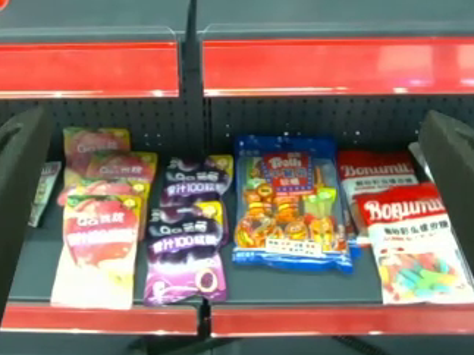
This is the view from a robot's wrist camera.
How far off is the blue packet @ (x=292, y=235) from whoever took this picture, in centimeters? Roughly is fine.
Looks like 66 centimeters.
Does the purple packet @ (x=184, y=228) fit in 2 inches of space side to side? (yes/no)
No
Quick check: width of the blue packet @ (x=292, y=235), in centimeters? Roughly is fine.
I'd put it at 15 centimeters.
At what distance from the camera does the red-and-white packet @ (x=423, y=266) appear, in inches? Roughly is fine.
The red-and-white packet @ (x=423, y=266) sits about 25 inches away.
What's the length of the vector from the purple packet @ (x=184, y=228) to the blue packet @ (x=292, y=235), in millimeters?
Straight line: 153 millimeters.
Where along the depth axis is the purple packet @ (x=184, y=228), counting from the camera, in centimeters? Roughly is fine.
It's about 69 centimeters away.
